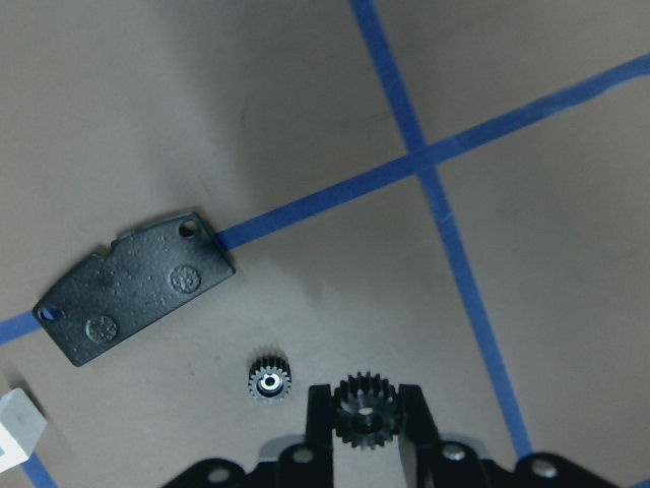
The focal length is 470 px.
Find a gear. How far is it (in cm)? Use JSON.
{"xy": [367, 422], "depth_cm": 15.2}
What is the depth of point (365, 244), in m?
0.229
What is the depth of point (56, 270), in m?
0.214
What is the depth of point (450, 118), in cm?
21.9
